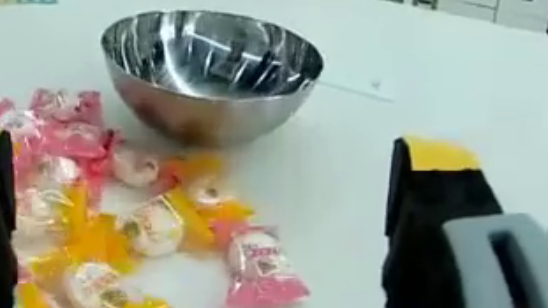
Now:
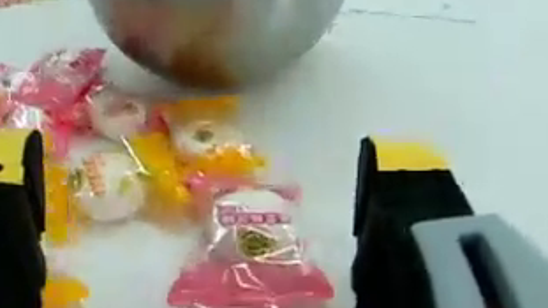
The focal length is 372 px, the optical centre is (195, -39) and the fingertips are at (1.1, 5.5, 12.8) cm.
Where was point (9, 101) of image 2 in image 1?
[29, 146]
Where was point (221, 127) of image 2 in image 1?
[220, 184]
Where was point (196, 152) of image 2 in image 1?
[209, 204]
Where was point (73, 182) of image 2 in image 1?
[130, 229]
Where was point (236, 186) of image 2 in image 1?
[243, 230]
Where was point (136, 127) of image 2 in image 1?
[155, 180]
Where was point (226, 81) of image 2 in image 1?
[219, 148]
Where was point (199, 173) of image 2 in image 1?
[212, 219]
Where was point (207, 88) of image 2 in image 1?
[200, 148]
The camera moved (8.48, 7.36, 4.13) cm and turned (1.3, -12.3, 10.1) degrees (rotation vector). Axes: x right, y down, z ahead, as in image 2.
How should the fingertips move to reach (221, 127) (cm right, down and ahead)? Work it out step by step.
In image 1: (220, 184)
Lens distortion: too large to triangulate
Depth ≈ 17.8 cm
Right of the camera ≈ 1.3 cm
Down from the camera ≈ 8.6 cm
From the fingertips = (right, down, depth) − fingertips = (1.3, 8.6, 17.8) − (1.1, 5.5, 12.8) = (0.2, 3.1, 5.0) cm
Is that point where the fingertips would close? no
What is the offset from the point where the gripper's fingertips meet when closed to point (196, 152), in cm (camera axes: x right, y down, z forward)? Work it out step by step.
In image 1: (209, 204)
Lens distortion: too large to triangulate
Depth ≈ 15.9 cm
Right of the camera ≈ 0.0 cm
Down from the camera ≈ 9.0 cm
From the fingertips = (right, down, depth) − fingertips = (0.0, 9.0, 15.9) − (1.1, 5.5, 12.8) = (-1.1, 3.5, 3.1) cm
Is that point where the fingertips would close? no
